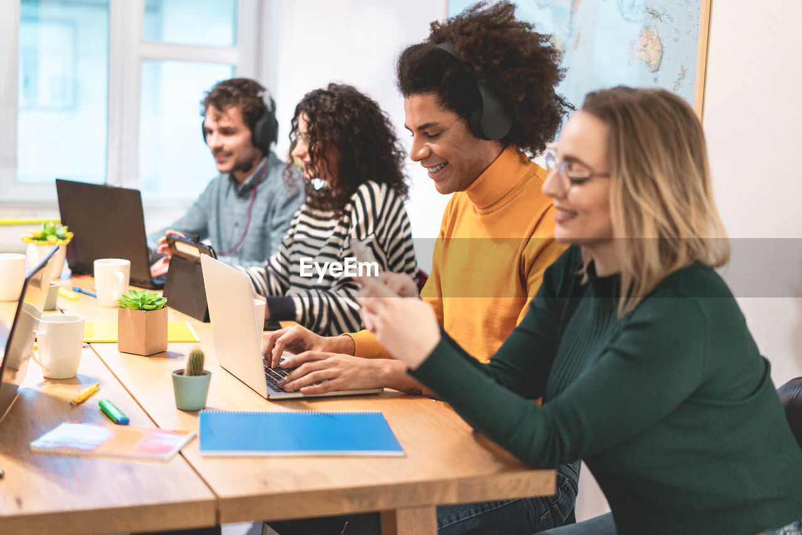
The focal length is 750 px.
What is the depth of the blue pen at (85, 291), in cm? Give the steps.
Edge pixels: (71, 288), (96, 295)
Actual size across the view ≈ 7.2 cm
Size in the image = √((96 − 71)² + (295 − 288)²) = 26 px
Distance from the camera = focal length × actual size ÷ size in the image = 750 × 7.2 ÷ 26 = 207.7 cm
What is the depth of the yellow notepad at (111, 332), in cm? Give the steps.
Edge pixels: (83, 333), (194, 331)
Actual size across the view ≈ 24.2 cm
Size in the image = √((194 − 83)² + (333 − 331)²) = 111 px
Distance from the camera = focal length × actual size ÷ size in the image = 750 × 24.2 ÷ 111 = 163.5 cm
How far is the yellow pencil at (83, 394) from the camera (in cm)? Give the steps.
Edge pixels: (71, 404), (100, 384)
Actual size across the view ≈ 5.6 cm
Size in the image = √((100 − 71)² + (404 − 384)²) = 35 px
Distance from the camera = focal length × actual size ÷ size in the image = 750 × 5.6 ÷ 35 = 120.0 cm
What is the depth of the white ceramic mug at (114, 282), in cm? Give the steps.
Edge pixels: (111, 258), (111, 307)
Actual size across the view ≈ 12.4 cm
Size in the image = 307 − 258 = 49 px
Distance from the camera = focal length × actual size ÷ size in the image = 750 × 12.4 ÷ 49 = 189.8 cm
